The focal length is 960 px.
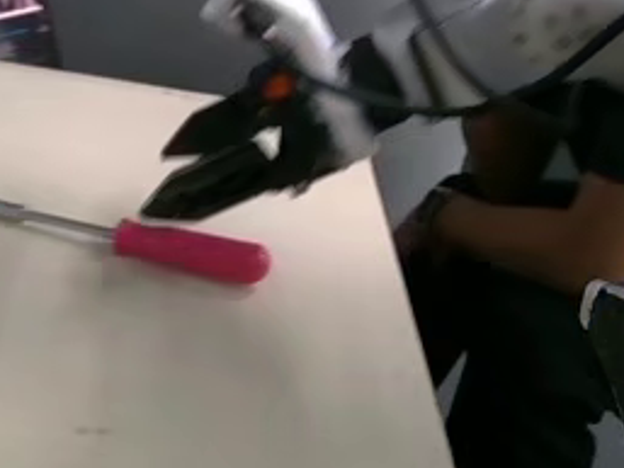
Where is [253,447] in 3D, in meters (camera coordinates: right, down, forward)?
(-0.024, 0.088, 0.390)

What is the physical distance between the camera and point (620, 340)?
0.10 meters

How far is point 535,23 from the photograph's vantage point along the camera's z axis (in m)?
0.42

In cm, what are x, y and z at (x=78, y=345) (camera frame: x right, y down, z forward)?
(-10.5, 5.1, 42.2)

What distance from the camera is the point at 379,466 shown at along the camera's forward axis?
0.40 meters

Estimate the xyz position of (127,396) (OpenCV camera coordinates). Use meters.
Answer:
(-0.079, 0.070, 0.399)

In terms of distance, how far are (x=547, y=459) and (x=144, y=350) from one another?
63.6 cm

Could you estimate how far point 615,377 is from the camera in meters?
0.10

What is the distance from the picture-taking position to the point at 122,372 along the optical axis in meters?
0.41

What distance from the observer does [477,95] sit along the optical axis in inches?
17.47

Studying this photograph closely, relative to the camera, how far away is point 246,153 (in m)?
0.47

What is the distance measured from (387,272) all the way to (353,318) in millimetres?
59

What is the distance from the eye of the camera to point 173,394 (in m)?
0.41

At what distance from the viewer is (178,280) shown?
0.49 m
